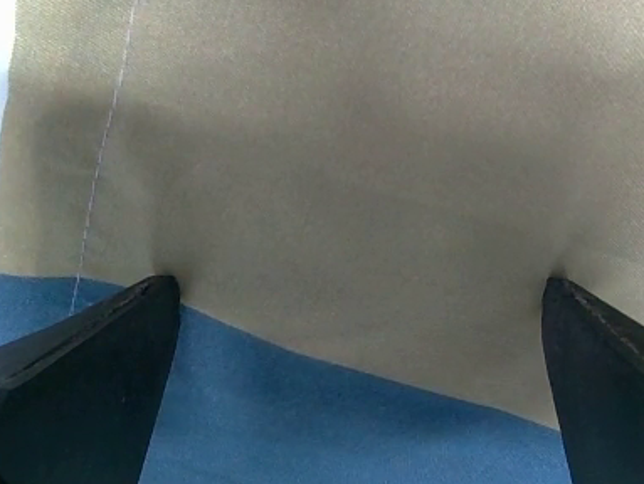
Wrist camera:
Prompt: Checking: how far is the point at (592, 464) from my camera right now? Report lengths in meters. Return JSON.
Response: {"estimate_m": 0.11}

Prompt: I'm wondering how far the point at (404, 479) is from the point at (266, 362). Report lengths in meters. Return JSON.
Response: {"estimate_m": 0.06}

Prompt: By how much does the camera's distance to the point at (404, 479) exceed its distance to the point at (501, 135)? Report lengths in meters. Return JSON.
Response: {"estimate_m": 0.06}

Prompt: Which is closer to the camera if you compare the point at (308, 88) and the point at (83, 286)? Return JSON.
Response: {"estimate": "point at (308, 88)"}

Prompt: 0.3 m — is the point at (310, 118) closer than that to the camera? Return JSON.
Response: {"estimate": true}

Prompt: Report the depth value at the point at (266, 362). Report lengths in meters. Return JSON.
Response: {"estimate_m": 0.16}

Prompt: Measure the straight-line distance from the point at (83, 286) to the point at (501, 135). Report lengths in meters. Return JSON.
Response: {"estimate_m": 0.10}

